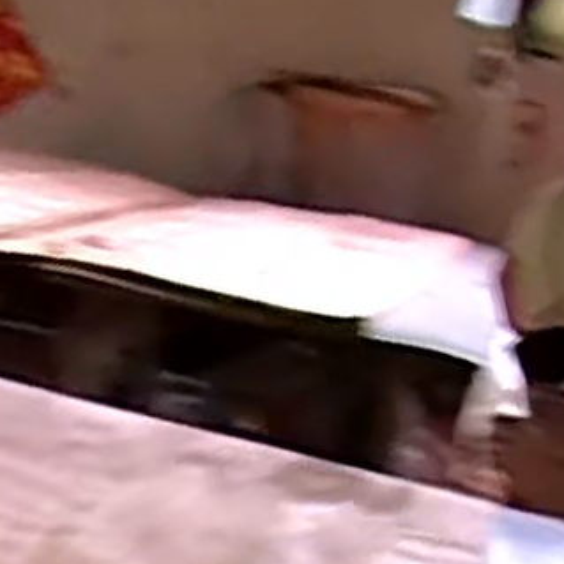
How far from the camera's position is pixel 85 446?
83.78 inches

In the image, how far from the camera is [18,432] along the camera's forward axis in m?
2.165

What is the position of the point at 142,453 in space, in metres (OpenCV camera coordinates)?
(-0.205, 0.254, 2.111)

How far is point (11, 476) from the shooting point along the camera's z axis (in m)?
2.004

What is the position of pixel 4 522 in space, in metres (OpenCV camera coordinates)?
(-0.352, 0.307, 1.843)

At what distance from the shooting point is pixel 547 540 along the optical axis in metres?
2.072

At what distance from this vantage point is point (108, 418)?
7.362 feet

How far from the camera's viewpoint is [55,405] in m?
2.295

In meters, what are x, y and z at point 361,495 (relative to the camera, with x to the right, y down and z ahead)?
(0.122, 0.325, 2.123)

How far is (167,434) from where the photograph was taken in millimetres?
2194

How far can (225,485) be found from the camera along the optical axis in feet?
6.650

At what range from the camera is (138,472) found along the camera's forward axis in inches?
80.41
